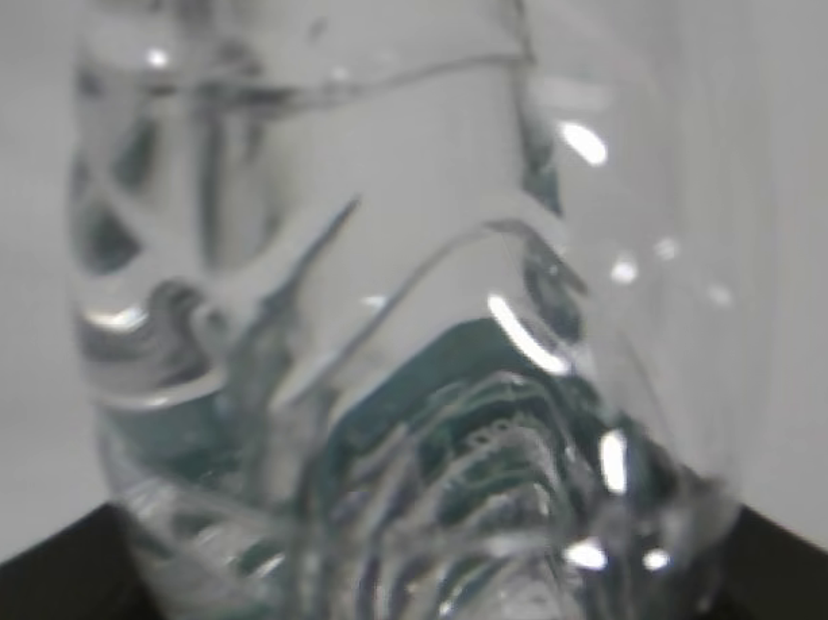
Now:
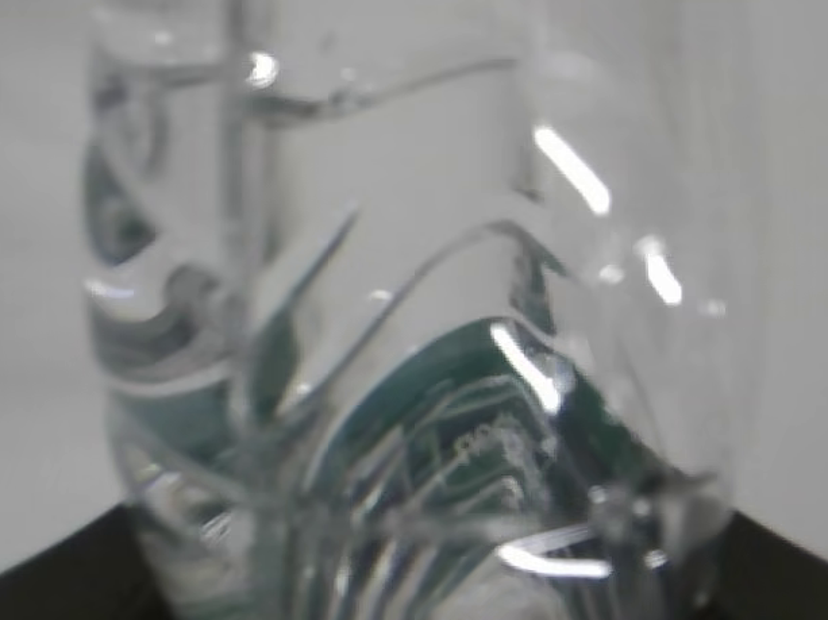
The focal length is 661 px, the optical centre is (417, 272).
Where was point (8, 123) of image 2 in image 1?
[22, 161]
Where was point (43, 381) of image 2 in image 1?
[77, 411]
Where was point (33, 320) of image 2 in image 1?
[61, 352]
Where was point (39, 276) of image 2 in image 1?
[64, 308]
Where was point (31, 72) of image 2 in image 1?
[40, 109]
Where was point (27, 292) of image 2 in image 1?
[54, 325]
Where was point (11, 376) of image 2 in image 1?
[44, 409]
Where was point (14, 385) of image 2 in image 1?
[48, 418]
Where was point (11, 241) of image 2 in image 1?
[34, 276]
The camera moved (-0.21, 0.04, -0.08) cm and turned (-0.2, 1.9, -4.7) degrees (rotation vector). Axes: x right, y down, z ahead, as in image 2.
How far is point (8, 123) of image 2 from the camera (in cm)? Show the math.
In image 1: (22, 161)
Lens distortion: small
Corrected for the turn = (22, 161) rotated by (0.2, -1.9, 4.7) degrees = (2, 123)
Shift in x = 2 - 8 = -6 px, too small to triangulate
Estimated depth ≈ 28.2 cm
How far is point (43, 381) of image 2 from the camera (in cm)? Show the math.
In image 1: (77, 411)
Lens distortion: small
Corrected for the turn = (77, 411) rotated by (0.2, -1.9, 4.7) degrees = (39, 381)
Shift in x = 39 - 43 = -4 px, too small to triangulate
Estimated depth ≈ 31.6 cm
